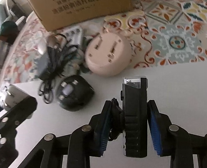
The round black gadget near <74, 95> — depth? The camera is 17.0cm from the round black gadget near <74, 95>.
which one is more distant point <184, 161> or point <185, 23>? Point <185, 23> is farther.
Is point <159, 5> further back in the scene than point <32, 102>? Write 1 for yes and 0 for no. 1
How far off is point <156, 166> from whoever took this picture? I'd estimate 12.3cm.
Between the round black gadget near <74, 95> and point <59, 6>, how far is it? Just about 20.2cm.
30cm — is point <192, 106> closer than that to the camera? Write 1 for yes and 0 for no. 1
